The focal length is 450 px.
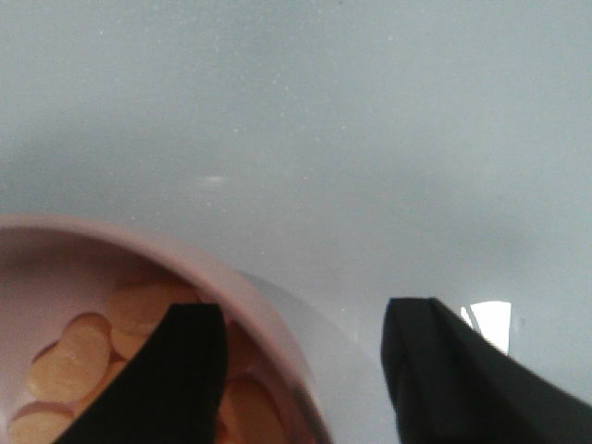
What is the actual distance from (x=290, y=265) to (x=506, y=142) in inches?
3.09

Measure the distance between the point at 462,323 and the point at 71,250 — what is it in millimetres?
119

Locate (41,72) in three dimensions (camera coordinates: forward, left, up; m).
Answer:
(0.159, 0.087, 0.048)

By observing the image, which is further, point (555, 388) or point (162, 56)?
point (162, 56)

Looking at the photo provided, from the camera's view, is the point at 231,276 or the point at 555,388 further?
the point at 231,276

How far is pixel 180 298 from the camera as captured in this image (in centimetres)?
14.6

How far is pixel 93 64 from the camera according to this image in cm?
15.6

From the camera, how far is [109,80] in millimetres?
155

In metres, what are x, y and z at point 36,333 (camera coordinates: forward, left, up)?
(0.151, 0.085, -0.040)

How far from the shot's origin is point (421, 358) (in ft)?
0.286

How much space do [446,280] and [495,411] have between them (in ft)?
0.262

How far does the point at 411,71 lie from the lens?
0.469 feet

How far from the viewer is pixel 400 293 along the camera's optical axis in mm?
151

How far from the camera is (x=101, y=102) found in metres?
0.156

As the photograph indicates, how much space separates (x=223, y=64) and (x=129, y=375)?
10.2cm

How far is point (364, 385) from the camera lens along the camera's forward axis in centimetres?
15.6

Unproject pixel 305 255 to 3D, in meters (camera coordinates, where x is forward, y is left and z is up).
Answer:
(0.153, -0.004, -0.015)

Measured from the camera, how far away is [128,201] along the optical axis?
15.9 centimetres

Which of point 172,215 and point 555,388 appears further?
point 172,215

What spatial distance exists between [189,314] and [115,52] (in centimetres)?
9.7
